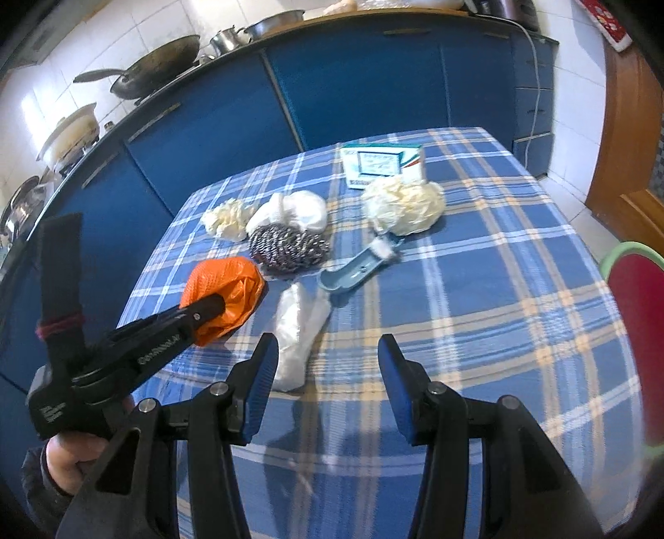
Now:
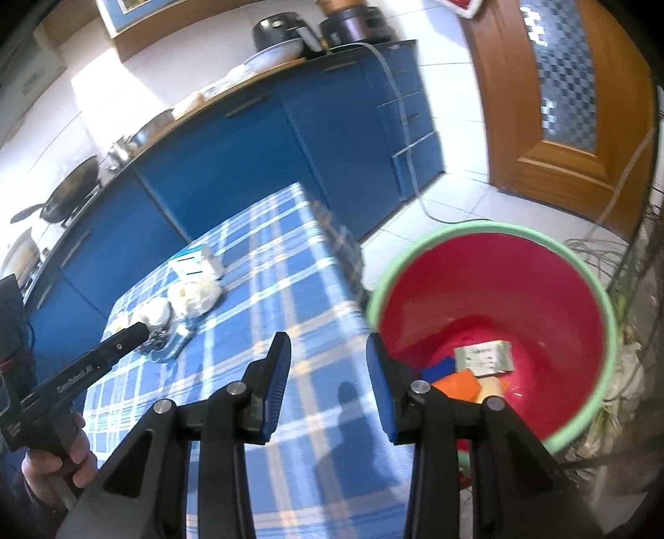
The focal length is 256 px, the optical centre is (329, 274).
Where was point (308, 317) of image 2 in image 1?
[575, 284]
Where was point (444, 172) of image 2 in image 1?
[547, 175]
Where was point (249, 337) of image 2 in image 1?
[507, 287]
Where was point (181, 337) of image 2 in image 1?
[376, 258]
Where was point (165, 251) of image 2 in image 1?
[271, 150]
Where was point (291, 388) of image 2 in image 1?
[575, 366]
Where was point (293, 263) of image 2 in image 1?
[533, 214]
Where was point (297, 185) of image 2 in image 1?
[482, 130]
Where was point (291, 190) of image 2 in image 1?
[480, 133]
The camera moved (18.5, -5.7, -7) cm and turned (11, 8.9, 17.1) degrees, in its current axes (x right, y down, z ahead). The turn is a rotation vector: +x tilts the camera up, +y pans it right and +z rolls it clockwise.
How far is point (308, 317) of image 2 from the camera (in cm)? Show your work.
In image 1: (575, 284)
Lens distortion: too large to triangulate
Depth by eye ~ 22.5 cm
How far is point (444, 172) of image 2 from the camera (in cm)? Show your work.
In image 1: (547, 175)
Lens distortion: too large to triangulate
Depth by eye ~ 126.9 cm
